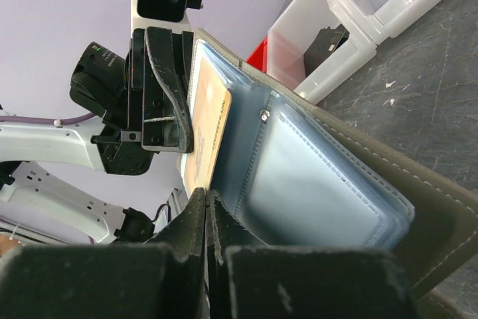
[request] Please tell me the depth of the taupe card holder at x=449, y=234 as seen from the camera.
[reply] approximately 0.075m
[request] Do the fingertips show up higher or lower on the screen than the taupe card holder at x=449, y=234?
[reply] higher
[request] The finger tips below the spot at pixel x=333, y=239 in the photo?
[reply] no
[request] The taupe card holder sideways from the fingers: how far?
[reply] right 0.065m
